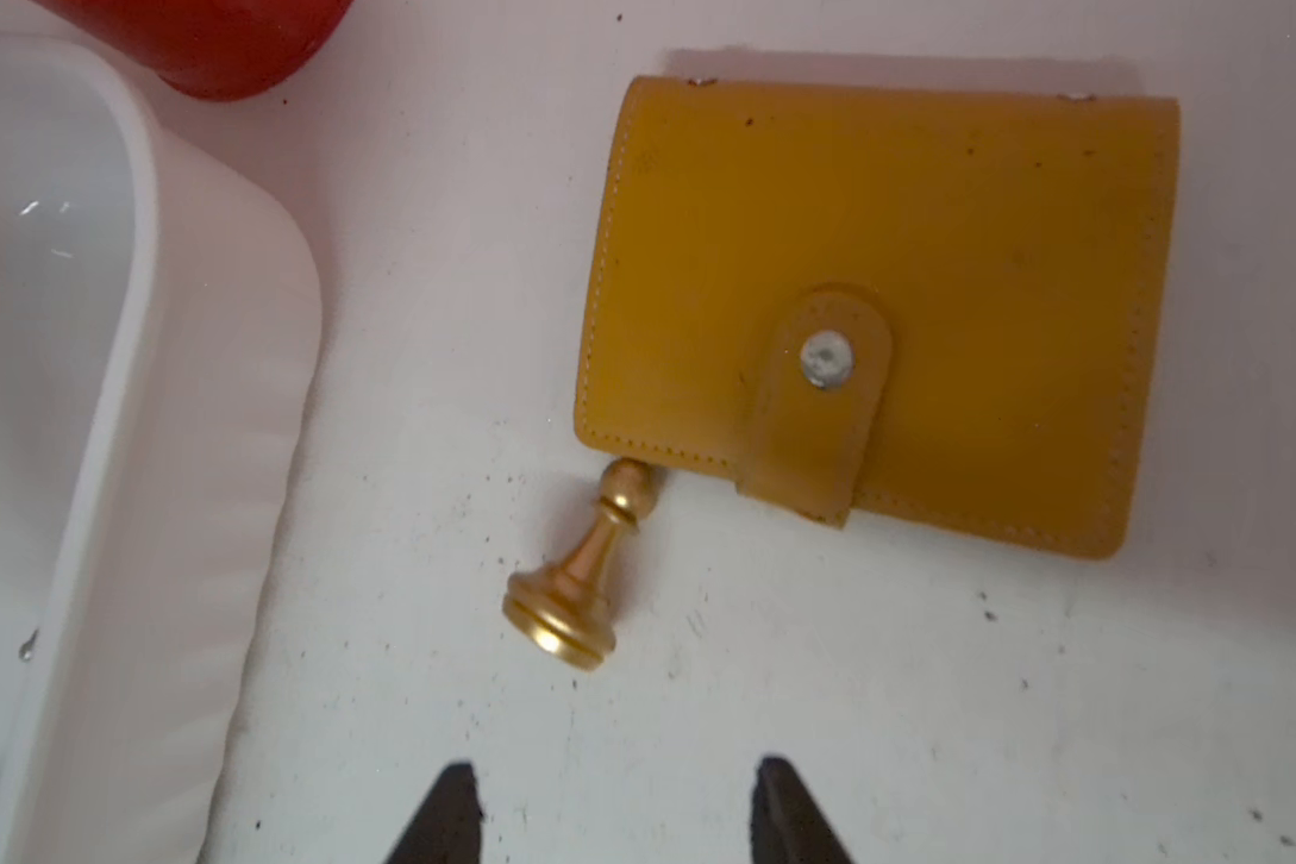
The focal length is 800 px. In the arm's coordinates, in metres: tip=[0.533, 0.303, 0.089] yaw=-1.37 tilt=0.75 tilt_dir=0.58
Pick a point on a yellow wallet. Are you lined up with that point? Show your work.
Yellow wallet: pixel (880, 314)
Spot straight below the gripper: (748, 691)
Error right in the picture ≈ 0.030 m
Error up in the picture ≈ 0.067 m
Picture right, in the arm's axes = (cos(yaw), sin(yaw)) = (cos(-1.37), sin(-1.37)) = (0.199, -0.980)
Picture up, in the arm's axes = (-sin(yaw), cos(yaw)) = (0.980, 0.199)
Move = error right × picture right + error up × picture up = 0.030 × (0.199, -0.980) + 0.067 × (0.980, 0.199) = (0.072, -0.016) m
Goal = tip + move = (0.533, 0.303) + (0.072, -0.016) = (0.605, 0.287) m
Length of the move = √(0.072² + (-0.016)²) = 0.074 m
Lined up (within 0.02 m)? 0.074 ≥ 0.02, so no
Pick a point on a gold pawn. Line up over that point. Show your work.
Gold pawn: pixel (583, 577)
Spot straight below the gripper: (748, 691)
Error right in the picture ≈ -0.030 m
Error up in the picture ≈ 0.021 m
Picture right, in the arm's axes = (cos(yaw), sin(yaw)) = (cos(-1.37), sin(-1.37)) = (0.199, -0.980)
Picture up, in the arm's axes = (-sin(yaw), cos(yaw)) = (0.980, 0.199)
Move = error right × picture right + error up × picture up = -0.030 × (0.199, -0.980) + 0.021 × (0.980, 0.199) = (0.015, 0.034) m
Goal = tip + move = (0.533, 0.303) + (0.015, 0.034) = (0.548, 0.337) m
Length of the move = √(0.015² + 0.034²) = 0.037 m
Already lined up (within 0.02 m)? 0.037 ≥ 0.02, so no
